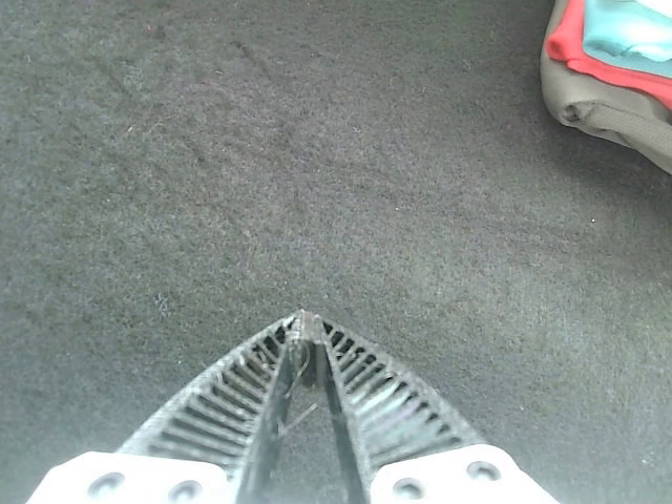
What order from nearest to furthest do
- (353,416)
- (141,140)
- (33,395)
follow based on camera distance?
1. (353,416)
2. (33,395)
3. (141,140)

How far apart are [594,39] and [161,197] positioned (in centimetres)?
18.1

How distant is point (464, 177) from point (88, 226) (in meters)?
0.153

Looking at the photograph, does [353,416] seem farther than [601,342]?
No

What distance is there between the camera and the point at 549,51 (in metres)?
0.209

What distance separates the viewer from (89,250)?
0.589ft

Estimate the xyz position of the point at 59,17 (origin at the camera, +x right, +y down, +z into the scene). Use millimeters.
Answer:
(-129, -109, 227)

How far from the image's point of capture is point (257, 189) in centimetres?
19.6

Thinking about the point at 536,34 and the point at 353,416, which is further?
the point at 536,34

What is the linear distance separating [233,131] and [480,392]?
144mm

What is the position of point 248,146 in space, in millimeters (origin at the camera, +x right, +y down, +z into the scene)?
(-35, -42, 204)

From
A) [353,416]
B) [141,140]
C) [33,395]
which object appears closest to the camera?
[353,416]

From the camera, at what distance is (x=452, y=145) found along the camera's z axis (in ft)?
0.695

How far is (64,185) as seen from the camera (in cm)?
19.0

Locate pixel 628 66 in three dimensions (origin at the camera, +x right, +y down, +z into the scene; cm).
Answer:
(11.6, -7.0, 18.6)

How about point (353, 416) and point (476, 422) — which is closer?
point (353, 416)

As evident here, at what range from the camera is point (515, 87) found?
0.229 meters

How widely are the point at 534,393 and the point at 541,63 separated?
14.5cm

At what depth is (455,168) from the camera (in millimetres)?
207

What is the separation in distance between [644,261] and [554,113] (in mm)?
71

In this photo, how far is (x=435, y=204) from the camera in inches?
7.81

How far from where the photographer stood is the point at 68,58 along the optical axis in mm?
218

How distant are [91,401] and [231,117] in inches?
4.92
